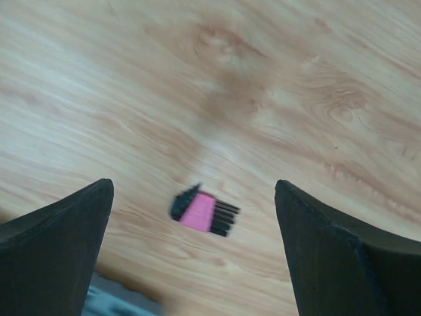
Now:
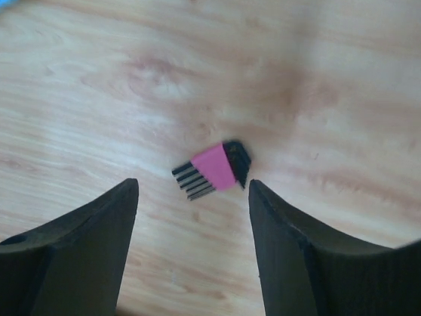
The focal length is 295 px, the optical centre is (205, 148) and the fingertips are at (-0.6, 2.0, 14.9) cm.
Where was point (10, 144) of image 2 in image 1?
[35, 77]
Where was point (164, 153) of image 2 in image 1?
[208, 119]
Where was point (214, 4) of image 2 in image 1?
out of view
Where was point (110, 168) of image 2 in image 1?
[147, 124]
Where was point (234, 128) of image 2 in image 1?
[278, 109]
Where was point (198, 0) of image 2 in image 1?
out of view
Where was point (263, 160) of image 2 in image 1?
[295, 142]
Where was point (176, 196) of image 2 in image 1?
[209, 164]
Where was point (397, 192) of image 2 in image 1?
[385, 186]
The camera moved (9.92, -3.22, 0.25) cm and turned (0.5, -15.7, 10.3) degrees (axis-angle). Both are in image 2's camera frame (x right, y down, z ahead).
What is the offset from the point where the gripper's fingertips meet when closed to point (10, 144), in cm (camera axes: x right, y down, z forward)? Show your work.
Same point in image 1: (35, 77)
Lens distortion: small
Without the rotation = (35, 77) rotated by (-0.5, 15.7, -10.3) degrees = (122, 109)
Disparity in x = 122 - 10 = 112 px
Pixels from centre = 122 - 205 = -83 px
Depth = (focal length * move right - pixels from centre * move ahead) / disparity = (295 * 9.92 - (-83) * 0.25) / 112 = (2926.4 - (-20.75)) / 112 = 2947.15 / 112 = 26.3 cm
Right of the camera ≈ -17.6 cm
Down from the camera ≈ -0.3 cm
Offset = (right, down, depth) - fingertips = (-17.6, -0.3, 26.3) - (-0.6, 2.0, 14.9) = (-17.0, -2.3, 11.4) cm
Between the fingers? no
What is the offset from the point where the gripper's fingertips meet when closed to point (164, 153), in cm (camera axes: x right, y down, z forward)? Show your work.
Same point in image 1: (208, 119)
Lens distortion: small
Without the rotation = (208, 119) rotated by (-0.5, 15.7, -10.3) degrees = (285, 113)
Disparity in x = 285 - 164 = 121 px
Pixels from centre = 285 - 205 = 80 px
Depth = (focal length * move right - pixels from centre * move ahead) / disparity = (295 * 9.92 - 80 * 0.25) / 121 = (2926.4 - 20) / 121 = 2906.4 / 121 = 24.0 cm
Right of the camera = (x - centre x) * depth / focal length = (164 - 205) * 24.0 / 295 = -3.3 cm
Down from the camera = (y - centre y) * depth / focal length = (153 - 148) * 24.0 / 295 = 0.4 cm
Offset = (right, down, depth) - fingertips = (-3.3, 0.4, 24.0) - (-0.6, 2.0, 14.9) = (-2.7, -1.6, 9.1) cm
Between the fingers? no
